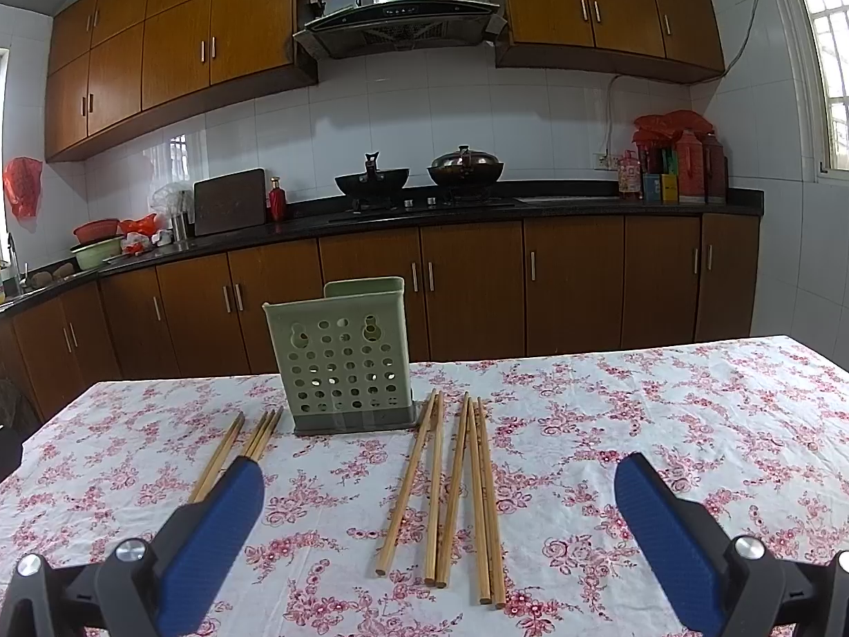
The real width of the pale green slotted utensil holder is roughly 12.6 cm.
Of the pale green slotted utensil holder and the wooden chopstick located at 386,555, the one farther from the camera is the pale green slotted utensil holder.
